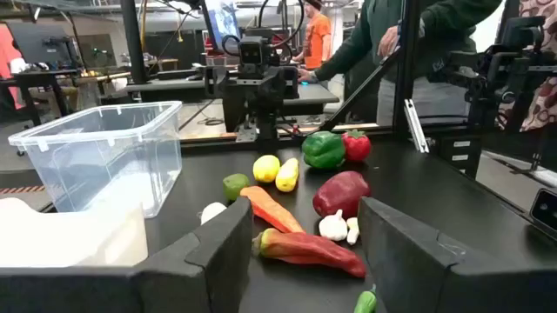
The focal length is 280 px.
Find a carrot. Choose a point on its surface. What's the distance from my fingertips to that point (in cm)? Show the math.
Where the fingertips would meet: at (307, 208), depth ≈ 11.0 cm
Carrot: at (270, 209), depth ≈ 40.6 cm
Ahead = object depth − fingertip depth = 40.6 − 11.0 = 29.6 cm
Right of the fingertips ≈ -2.5 cm
Down from the fingertips ≈ 5.4 cm
Distance = √(ahead² + right² + down²) = √(29.6² + (-2.5)² + 5.4²) = 30.2 cm
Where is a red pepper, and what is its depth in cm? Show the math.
Pixel: (298, 248)
Opposite edges: (307, 263), (313, 235)
Size in the image = √((313 − 307)² + (263 − 235)²) = 29 px
Actual size ≈ 3.2 cm
Depth = focal length × actual size / size in the image = 280 × 3.2 / 29 = 30.9 cm
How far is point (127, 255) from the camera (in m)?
0.311
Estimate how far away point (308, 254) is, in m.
0.313
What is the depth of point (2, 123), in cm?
407.5
